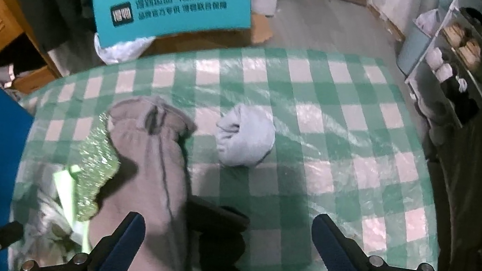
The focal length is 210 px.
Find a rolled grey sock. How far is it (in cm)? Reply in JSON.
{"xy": [246, 138], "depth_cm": 18.9}
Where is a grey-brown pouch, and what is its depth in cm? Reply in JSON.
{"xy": [154, 183], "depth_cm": 18.2}
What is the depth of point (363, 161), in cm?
20.6
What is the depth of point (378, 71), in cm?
23.5
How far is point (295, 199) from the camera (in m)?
0.204
